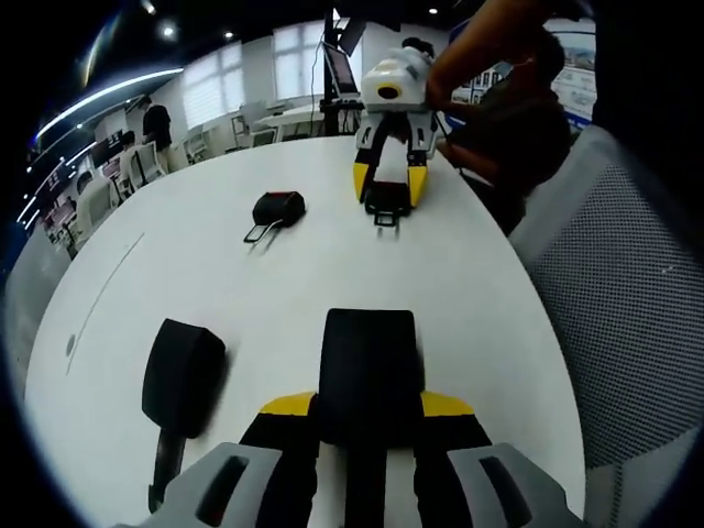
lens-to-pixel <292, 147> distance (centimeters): 49.7
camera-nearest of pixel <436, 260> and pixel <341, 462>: pixel <341, 462>
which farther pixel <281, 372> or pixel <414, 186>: pixel <414, 186>
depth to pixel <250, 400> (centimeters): 11.7
